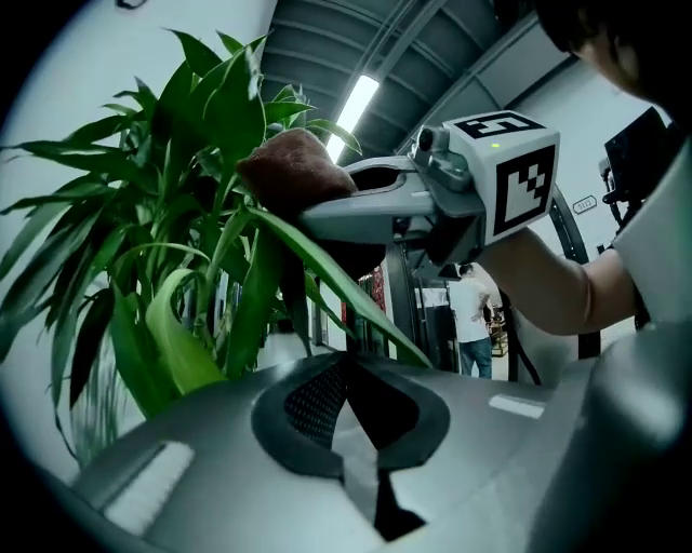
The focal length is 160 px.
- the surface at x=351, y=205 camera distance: 116mm
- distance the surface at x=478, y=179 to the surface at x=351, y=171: 110mm
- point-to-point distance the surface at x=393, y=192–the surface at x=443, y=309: 2488mm
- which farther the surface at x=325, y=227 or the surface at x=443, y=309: the surface at x=443, y=309
